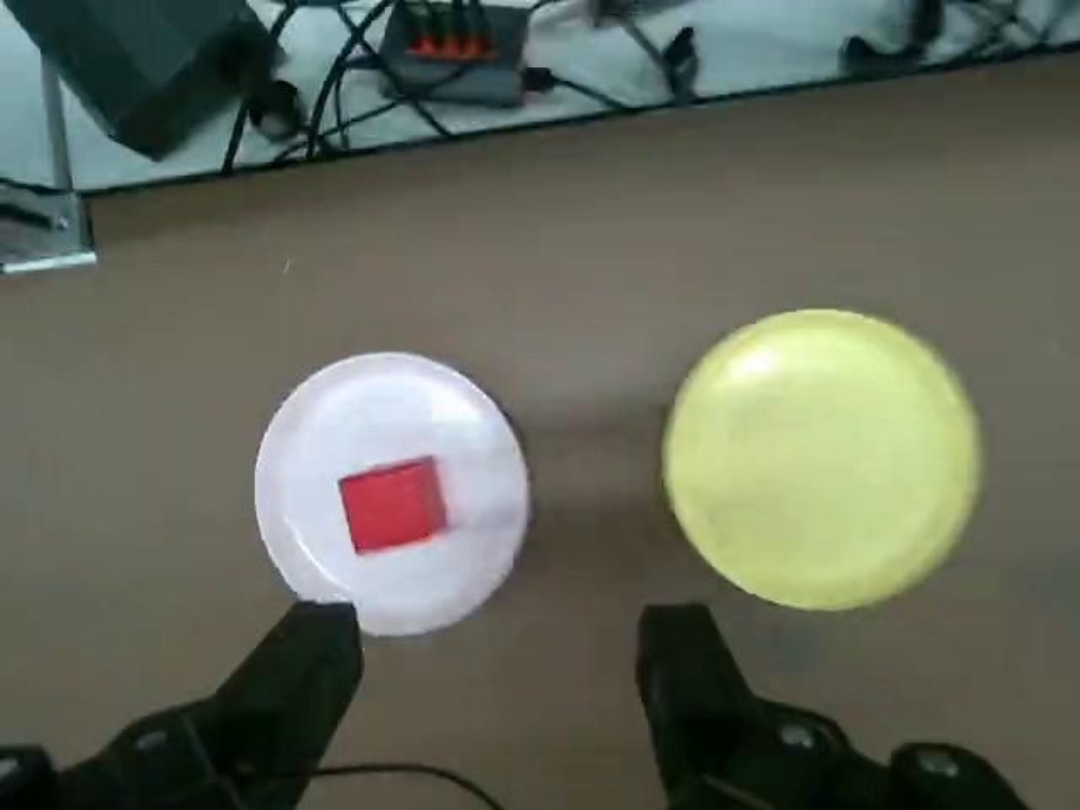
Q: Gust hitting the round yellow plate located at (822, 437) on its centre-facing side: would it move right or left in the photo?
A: Right
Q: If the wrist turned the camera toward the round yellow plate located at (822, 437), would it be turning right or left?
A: Right
